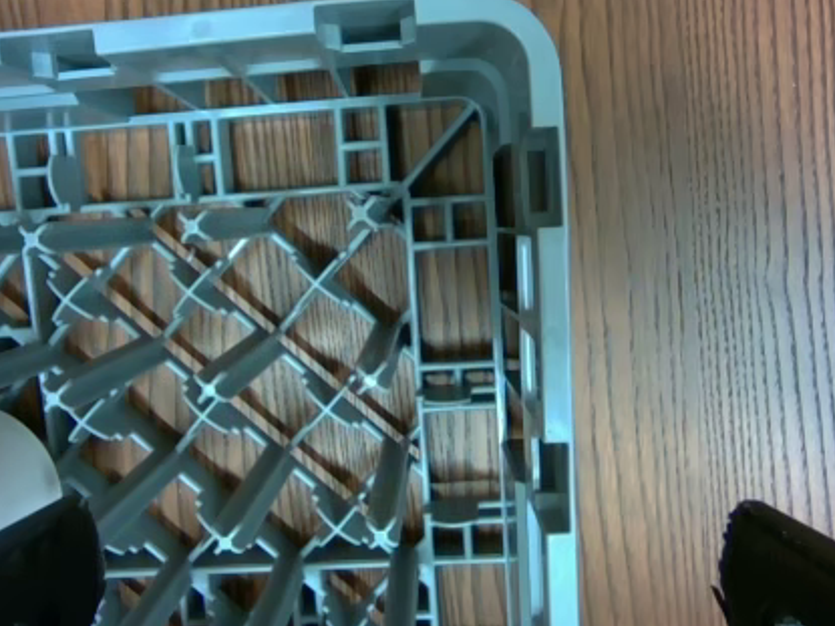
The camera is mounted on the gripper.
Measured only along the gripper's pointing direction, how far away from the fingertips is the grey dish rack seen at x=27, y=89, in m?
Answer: Along where the gripper points, the separation between its tips and the grey dish rack seen at x=27, y=89 is 0.165m.
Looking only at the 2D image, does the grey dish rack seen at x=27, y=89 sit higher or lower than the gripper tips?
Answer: The grey dish rack seen at x=27, y=89 is higher in the 2D image.
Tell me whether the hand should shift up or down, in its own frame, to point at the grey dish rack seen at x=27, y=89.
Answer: In the tool frame, the vertical direction toward the grey dish rack seen at x=27, y=89 is up.
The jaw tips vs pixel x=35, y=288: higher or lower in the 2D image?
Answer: In the 2D image, the jaw tips appear lower than pixel x=35, y=288.
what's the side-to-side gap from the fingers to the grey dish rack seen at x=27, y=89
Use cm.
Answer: The side offset from the fingertips to the grey dish rack seen at x=27, y=89 works out to 13.6cm to the left.
